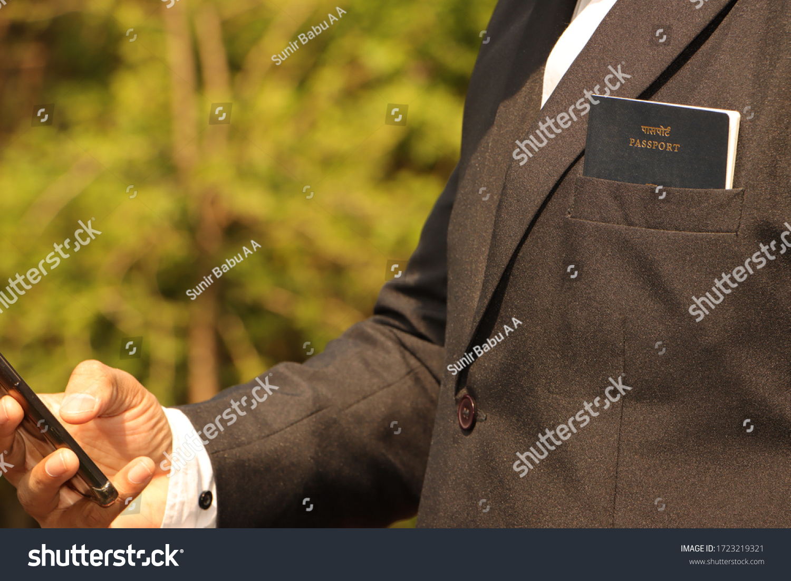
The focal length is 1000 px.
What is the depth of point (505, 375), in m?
0.64
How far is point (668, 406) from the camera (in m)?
0.58
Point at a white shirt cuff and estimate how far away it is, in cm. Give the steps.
Position in the image: (188, 477)
Endpoints: (180, 411), (193, 526)
Apparent size = √((193 - 180)² + (526 - 411)²) = 116 px
True size ≈ 8.1 cm
Depth = focal length · true size / apparent size = 1000 · 8.1 / 116 = 69.8 cm
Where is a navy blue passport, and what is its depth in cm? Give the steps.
Position in the image: (661, 144)
Endpoints: (587, 137), (734, 150)
Apparent size = √((734 - 587)² + (150 - 137)²) = 148 px
True size ≈ 8.6 cm
Depth = focal length · true size / apparent size = 1000 · 8.6 / 148 = 58.1 cm
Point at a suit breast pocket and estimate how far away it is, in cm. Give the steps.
Position in the image: (657, 206)
Endpoints: (574, 199), (740, 213)
Apparent size = √((740 - 574)² + (213 - 199)²) = 167 px
True size ≈ 9.7 cm
Depth = focal length · true size / apparent size = 1000 · 9.7 / 167 = 58.1 cm
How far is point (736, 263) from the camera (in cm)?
56.4
